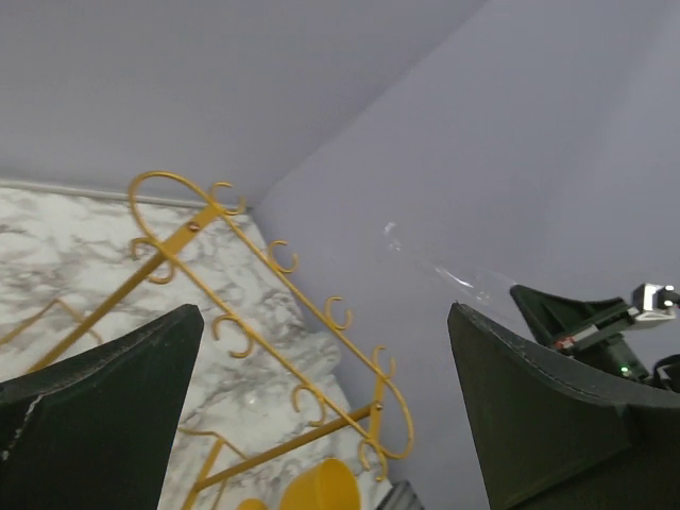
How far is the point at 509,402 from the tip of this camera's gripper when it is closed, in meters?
0.071

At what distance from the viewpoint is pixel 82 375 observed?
0.277 ft

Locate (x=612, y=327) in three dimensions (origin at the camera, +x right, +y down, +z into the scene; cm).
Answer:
(30.0, 7.6, 46.1)

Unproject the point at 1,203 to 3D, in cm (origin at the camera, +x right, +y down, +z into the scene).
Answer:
(-47.2, -7.8, 56.9)

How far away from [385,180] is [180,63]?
480mm

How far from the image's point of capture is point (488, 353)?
0.111 meters

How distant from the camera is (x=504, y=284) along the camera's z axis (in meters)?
0.802

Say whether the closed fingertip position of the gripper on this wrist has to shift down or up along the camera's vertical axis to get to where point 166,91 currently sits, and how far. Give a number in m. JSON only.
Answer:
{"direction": "up", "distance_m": 0.265}

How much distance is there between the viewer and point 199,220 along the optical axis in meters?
0.334

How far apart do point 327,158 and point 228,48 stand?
419 mm

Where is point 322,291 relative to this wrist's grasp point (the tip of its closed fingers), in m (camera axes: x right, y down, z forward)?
(-0.044, 0.057, 0.858)

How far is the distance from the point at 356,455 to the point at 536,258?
52.9 centimetres

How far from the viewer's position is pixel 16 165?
0.590m

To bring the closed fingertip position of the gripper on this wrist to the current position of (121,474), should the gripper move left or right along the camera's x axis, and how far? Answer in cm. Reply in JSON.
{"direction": "left", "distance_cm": 4.5}

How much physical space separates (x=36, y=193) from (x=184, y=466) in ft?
1.495

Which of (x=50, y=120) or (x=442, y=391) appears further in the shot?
(x=442, y=391)

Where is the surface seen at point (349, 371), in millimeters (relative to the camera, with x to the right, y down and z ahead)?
(12, 255, 956)

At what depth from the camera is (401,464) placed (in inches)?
36.64

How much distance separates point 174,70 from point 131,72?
5.7 centimetres

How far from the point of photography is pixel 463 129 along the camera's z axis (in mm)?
825

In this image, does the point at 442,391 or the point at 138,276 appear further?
the point at 442,391

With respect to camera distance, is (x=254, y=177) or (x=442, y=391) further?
(x=254, y=177)

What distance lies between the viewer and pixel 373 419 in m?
0.376

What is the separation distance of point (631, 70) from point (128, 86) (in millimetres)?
785

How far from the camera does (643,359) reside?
2.298 ft

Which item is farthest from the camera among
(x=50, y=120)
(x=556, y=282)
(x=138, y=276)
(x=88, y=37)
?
(x=556, y=282)

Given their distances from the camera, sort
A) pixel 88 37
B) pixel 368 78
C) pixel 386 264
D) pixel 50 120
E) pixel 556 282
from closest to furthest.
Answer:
pixel 88 37, pixel 50 120, pixel 556 282, pixel 368 78, pixel 386 264
